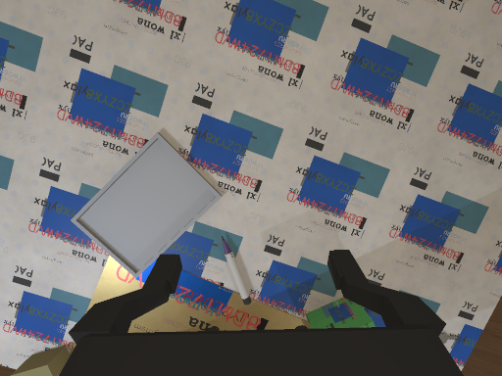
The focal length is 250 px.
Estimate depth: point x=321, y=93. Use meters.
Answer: approx. 0.418 meters
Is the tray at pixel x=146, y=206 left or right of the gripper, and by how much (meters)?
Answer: 0.179 meters to the left
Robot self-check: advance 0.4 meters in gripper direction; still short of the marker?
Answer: no
